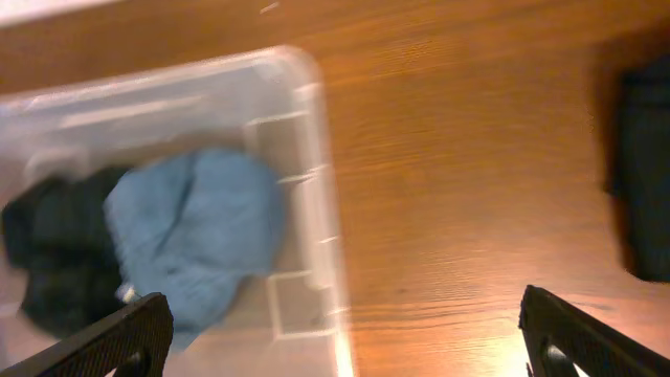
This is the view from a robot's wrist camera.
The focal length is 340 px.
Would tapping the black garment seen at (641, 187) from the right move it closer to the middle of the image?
yes
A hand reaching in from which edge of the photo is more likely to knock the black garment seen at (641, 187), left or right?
right
